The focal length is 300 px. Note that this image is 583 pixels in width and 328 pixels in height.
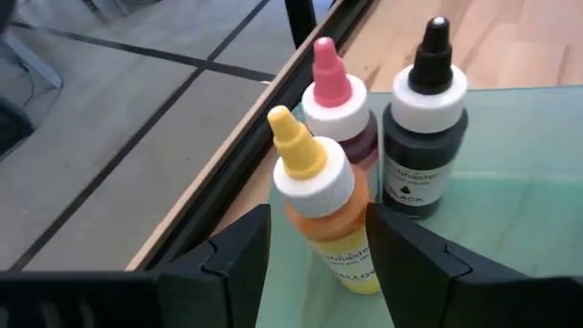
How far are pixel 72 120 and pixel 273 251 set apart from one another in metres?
2.235

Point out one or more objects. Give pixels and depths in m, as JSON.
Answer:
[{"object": "flat green tray", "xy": [510, 227], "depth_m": 0.159}, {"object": "yellow food coloring bottle", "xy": [329, 210], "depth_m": 0.101}]

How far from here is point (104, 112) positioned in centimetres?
183.0

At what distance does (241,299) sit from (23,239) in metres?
1.904

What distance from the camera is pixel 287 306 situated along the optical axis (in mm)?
165

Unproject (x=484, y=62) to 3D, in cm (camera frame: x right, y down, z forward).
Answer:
(15.0, -8.2, 23.0)

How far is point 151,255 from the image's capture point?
189 mm

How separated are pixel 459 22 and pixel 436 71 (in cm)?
21.2

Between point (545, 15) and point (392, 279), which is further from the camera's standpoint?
point (545, 15)

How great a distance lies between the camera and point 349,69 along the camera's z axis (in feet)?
0.866

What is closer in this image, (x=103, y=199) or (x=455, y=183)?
(x=455, y=183)

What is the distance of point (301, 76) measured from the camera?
0.839 ft

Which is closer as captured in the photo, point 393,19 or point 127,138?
point 393,19

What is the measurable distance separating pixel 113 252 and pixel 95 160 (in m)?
0.628

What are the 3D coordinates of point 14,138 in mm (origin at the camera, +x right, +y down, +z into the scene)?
(-1800, -186, 1883)

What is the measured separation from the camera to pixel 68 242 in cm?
133.2

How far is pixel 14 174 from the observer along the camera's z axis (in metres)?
1.727

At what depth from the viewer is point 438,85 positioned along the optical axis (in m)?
0.104
